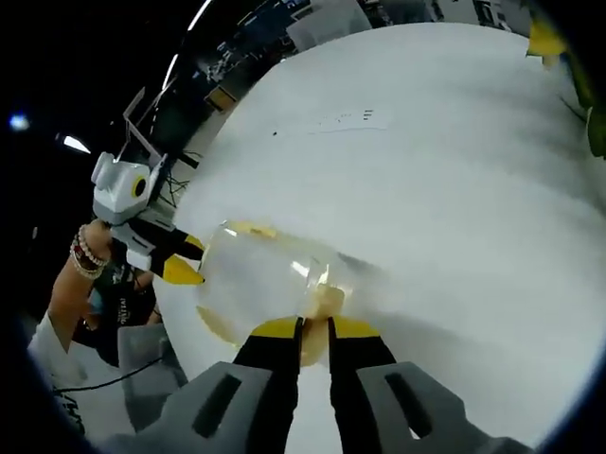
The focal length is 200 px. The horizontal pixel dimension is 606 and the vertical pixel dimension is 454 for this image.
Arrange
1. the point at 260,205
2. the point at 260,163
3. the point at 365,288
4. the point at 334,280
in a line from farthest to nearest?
1. the point at 260,163
2. the point at 260,205
3. the point at 334,280
4. the point at 365,288

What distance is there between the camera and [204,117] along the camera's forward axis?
13.300 feet

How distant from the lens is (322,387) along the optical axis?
0.159m

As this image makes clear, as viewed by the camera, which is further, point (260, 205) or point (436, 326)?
point (260, 205)

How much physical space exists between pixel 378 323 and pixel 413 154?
0.184m

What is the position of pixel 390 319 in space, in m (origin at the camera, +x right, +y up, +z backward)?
(0.071, -0.079, -0.155)

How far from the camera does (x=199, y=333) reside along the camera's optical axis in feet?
1.006

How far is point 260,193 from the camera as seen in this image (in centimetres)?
33.4

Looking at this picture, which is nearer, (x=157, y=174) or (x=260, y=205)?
(x=260, y=205)

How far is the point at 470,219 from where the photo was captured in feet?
0.463

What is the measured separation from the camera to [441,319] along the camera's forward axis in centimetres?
12.9

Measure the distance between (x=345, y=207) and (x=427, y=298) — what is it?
0.435ft

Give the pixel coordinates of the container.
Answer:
(275, 274)

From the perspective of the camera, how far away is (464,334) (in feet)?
0.365

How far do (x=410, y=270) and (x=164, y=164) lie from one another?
2.706 feet

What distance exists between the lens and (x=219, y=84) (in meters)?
3.517

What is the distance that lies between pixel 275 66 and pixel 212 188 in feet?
2.709

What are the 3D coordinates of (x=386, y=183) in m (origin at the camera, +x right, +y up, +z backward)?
(0.084, 0.051, -0.206)
